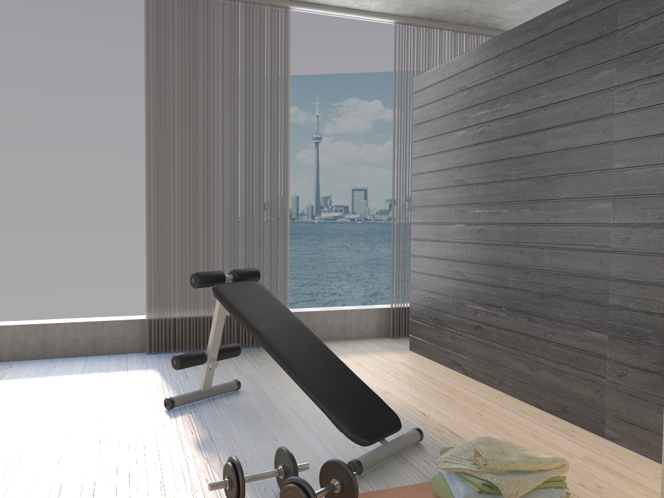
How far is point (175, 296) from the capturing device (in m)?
4.43

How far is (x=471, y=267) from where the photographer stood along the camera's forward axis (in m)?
3.75

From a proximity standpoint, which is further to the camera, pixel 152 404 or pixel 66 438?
pixel 152 404

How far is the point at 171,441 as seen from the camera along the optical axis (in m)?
2.64

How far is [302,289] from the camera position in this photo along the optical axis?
3477 cm

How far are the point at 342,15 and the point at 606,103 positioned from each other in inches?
107

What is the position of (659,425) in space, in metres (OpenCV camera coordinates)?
(1.39, 0.75, 2.43)

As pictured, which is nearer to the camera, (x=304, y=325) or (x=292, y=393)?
(x=304, y=325)

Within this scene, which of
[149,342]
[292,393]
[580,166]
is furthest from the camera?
[149,342]

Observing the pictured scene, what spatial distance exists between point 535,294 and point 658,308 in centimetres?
78

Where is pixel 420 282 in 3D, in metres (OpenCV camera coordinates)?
(0.68, 0.26, 4.40)

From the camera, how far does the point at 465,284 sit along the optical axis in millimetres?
3820

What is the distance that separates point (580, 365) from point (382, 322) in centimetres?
237

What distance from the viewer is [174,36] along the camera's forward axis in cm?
435

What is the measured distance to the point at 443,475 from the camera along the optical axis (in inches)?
84.9

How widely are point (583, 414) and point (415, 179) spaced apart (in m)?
2.19

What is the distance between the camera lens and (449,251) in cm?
400

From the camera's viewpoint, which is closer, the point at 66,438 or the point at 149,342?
the point at 66,438

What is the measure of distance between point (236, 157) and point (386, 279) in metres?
29.7

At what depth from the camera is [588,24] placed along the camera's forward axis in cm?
279

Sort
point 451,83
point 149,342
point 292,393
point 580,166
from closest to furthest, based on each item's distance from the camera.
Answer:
point 580,166
point 292,393
point 451,83
point 149,342

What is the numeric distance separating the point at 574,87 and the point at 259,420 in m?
2.31

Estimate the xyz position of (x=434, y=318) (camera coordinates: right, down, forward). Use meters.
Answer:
(0.75, 0.50, 4.20)
